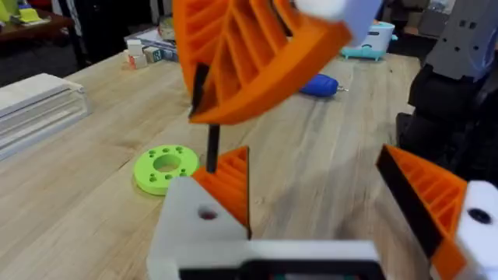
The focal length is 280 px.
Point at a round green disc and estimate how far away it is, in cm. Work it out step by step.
Location: (168, 162)
Endpoints: (138, 185), (189, 148)
Size in the image = sqrt((189 - 138)^2 + (185 - 148)^2) = 63 px
Real size: about 8.7 cm
Distance from the camera = focal length * real size / size in the image = 280 * 8.7 / 63 = 38.7 cm
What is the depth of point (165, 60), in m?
0.73
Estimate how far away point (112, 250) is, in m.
0.30
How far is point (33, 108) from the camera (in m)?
0.45
